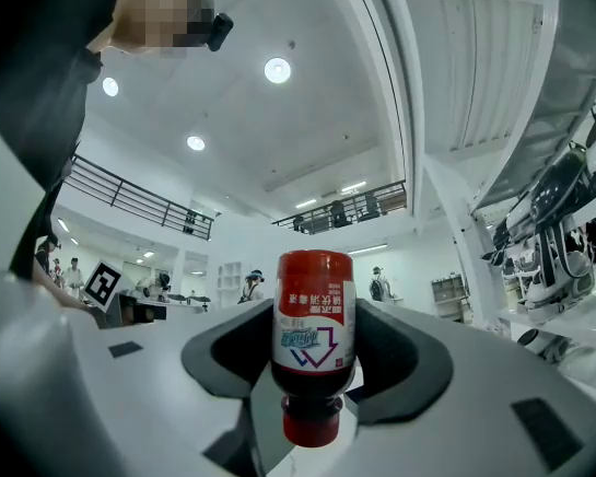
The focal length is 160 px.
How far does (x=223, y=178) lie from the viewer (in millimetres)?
6507

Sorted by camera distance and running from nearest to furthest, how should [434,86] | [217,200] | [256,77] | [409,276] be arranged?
[434,86], [256,77], [409,276], [217,200]

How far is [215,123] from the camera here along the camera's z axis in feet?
13.844

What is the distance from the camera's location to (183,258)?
449.9 cm

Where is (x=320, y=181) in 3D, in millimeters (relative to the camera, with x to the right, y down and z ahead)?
(991, -2535, 6966)

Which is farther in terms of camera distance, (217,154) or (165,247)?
(217,154)

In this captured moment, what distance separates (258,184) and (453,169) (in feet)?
22.688

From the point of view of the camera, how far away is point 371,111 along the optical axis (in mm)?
3661

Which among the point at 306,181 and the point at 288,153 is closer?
the point at 288,153

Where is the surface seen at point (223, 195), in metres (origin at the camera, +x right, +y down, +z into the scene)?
(-3.430, -1.916, 7.177)

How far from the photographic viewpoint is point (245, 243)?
4.040 metres

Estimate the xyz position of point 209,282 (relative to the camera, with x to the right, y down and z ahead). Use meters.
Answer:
(-2.438, 1.238, 4.325)

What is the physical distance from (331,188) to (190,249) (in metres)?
6.195

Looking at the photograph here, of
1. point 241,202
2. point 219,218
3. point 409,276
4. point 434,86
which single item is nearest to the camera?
point 434,86

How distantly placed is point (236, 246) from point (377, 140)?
5607 millimetres

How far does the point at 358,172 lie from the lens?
6.372 m

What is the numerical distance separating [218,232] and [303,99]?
4632 mm

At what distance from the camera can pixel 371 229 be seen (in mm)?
4073

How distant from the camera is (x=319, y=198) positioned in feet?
26.093

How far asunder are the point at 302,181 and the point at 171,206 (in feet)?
16.658

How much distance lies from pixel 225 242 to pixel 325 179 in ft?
15.714

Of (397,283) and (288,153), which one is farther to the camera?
(288,153)

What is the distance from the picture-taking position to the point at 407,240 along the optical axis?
431.7 cm
